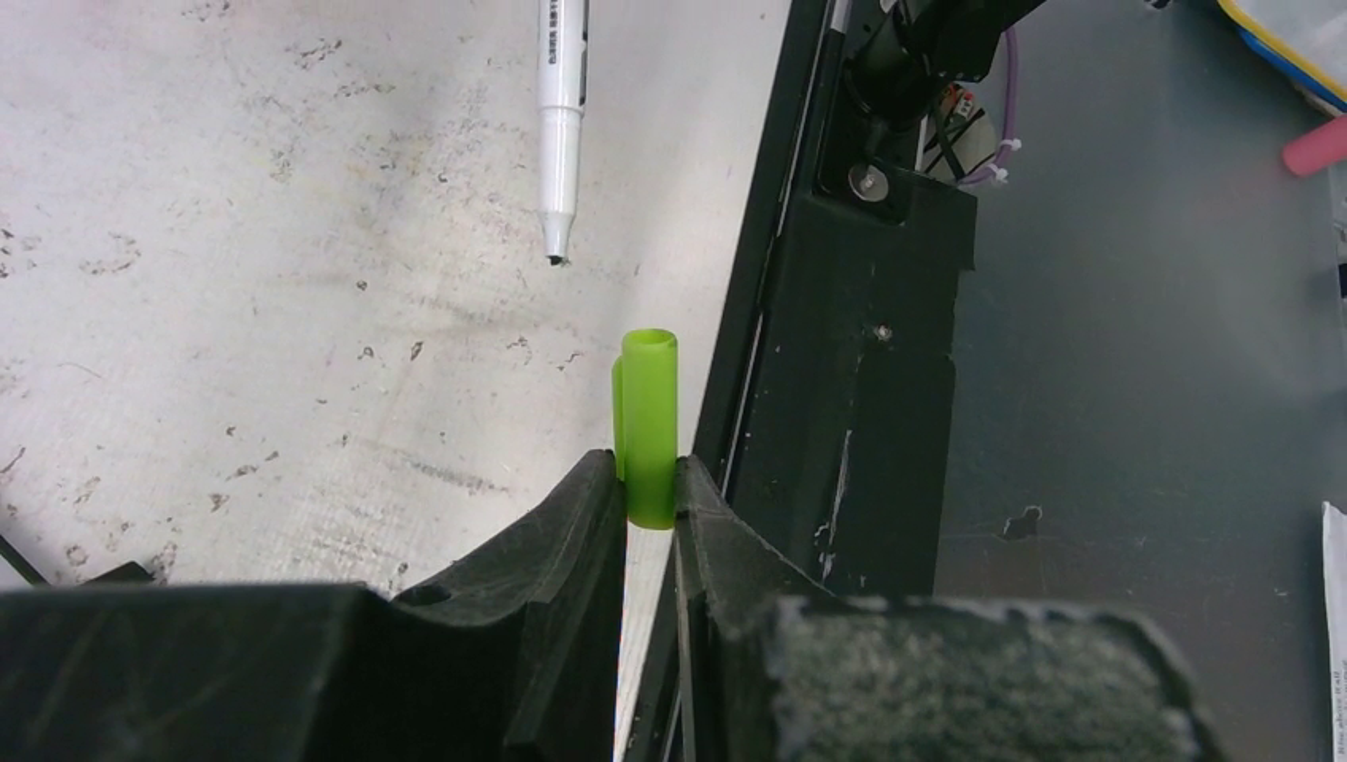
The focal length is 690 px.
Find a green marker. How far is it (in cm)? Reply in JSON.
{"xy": [647, 364], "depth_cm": 13.2}
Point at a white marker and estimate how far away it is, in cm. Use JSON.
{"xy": [572, 46], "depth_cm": 13.4}
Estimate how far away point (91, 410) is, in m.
0.308
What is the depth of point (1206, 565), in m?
0.470
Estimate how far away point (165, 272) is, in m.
0.331
